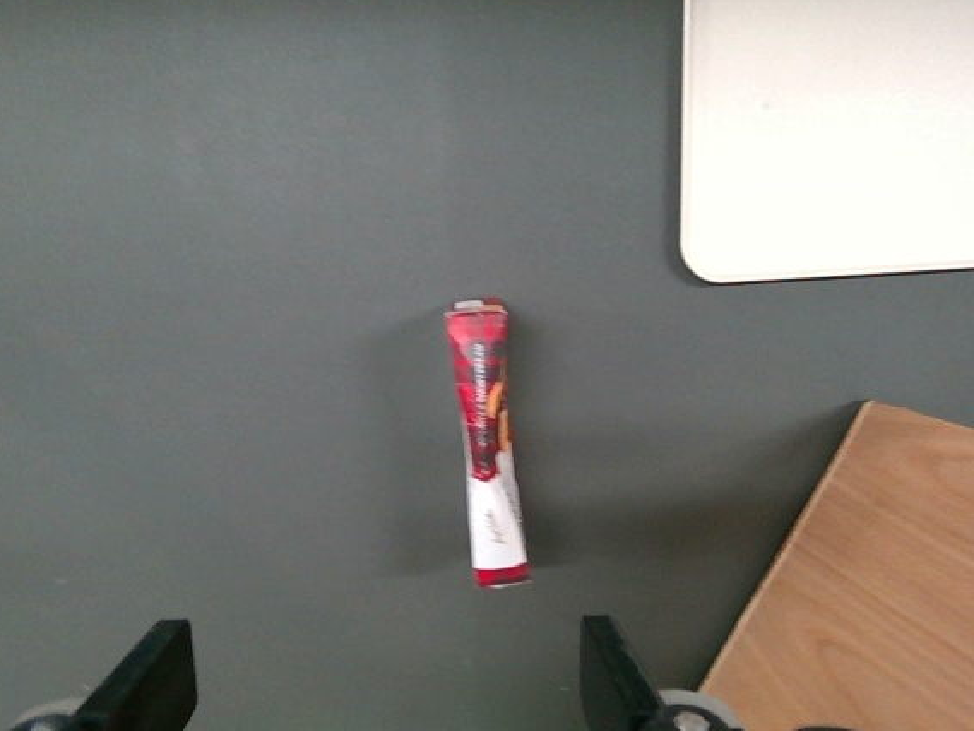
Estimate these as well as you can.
The gripper's remaining advance to be level with the red cookie box at (x=487, y=445) is 309 millimetres.
Laterally, the red cookie box at (x=487, y=445) lies away from the gripper tips by 54 millimetres right.
